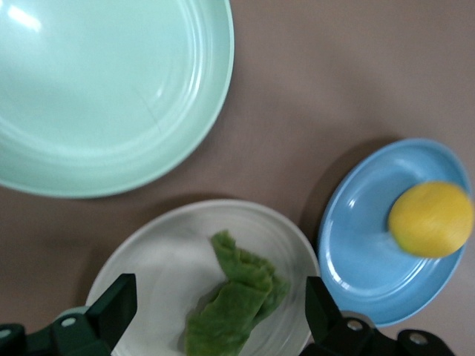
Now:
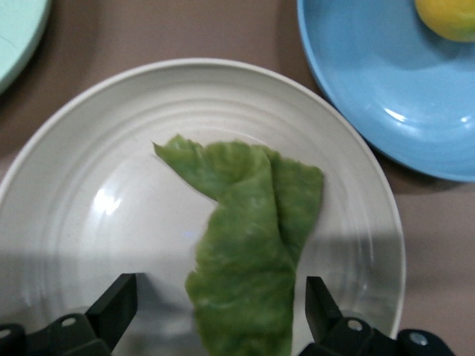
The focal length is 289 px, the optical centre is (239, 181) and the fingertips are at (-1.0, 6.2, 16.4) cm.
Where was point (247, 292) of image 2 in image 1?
[221, 337]
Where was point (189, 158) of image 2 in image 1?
[228, 254]
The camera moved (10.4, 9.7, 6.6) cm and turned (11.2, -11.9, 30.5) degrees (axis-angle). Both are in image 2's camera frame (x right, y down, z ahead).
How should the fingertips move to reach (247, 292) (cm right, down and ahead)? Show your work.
Same point in image 1: (221, 337)
Lens distortion: small
Without the rotation = (221, 337) rotated by (-11.2, 11.9, -30.5) degrees = (395, 393)
Disparity in x = 395 - 247 = 148 px
Pixels from centre = 395 - 239 = 156 px
Depth = (focal length · move right - pixels from centre · move ahead) / disparity = (289 · 10.4 - 156 · 6.6) / 148 = (3005.6 - 1029.6) / 148 = 1976 / 148 = 13.4 cm
Right of the camera = (x - centre x) · depth / focal length = (247 - 239) · 13.4 / 289 = 0.4 cm
Down from the camera = (y - centre y) · depth / focal length = (292 - 181) · 13.4 / 289 = 5.1 cm
Offset = (right, down, depth) - fingertips = (0.4, 5.1, 13.4) - (-1.0, 6.2, 16.4) = (1.4, -1.1, -3.0) cm
Between the fingers? maybe
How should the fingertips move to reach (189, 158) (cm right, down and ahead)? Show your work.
Same point in image 1: (228, 254)
Lens distortion: small
Without the rotation = (228, 254) rotated by (-11.2, 11.9, -30.5) degrees = (346, 297)
Disparity in x = 346 - 189 = 157 px
Pixels from centre = 346 - 239 = 107 px
Depth = (focal length · move right - pixels from centre · move ahead) / disparity = (289 · 10.4 - 107 · 6.6) / 157 = (3005.6 - 706.2) / 157 = 2299.4 / 157 = 14.6 cm
Right of the camera = (x - centre x) · depth / focal length = (189 - 239) · 14.6 / 289 = -2.5 cm
Down from the camera = (y - centre y) · depth / focal length = (158 - 181) · 14.6 / 289 = -1.2 cm
Offset = (right, down, depth) - fingertips = (-2.5, -1.2, 14.6) - (-1.0, 6.2, 16.4) = (-1.5, -7.4, -1.8) cm
Between the fingers? no
